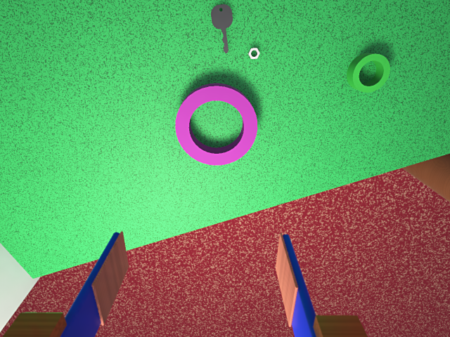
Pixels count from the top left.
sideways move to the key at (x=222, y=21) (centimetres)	right: 1
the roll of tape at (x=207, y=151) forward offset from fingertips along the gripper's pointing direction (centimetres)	26
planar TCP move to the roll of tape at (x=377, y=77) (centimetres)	right: 22, up: 6
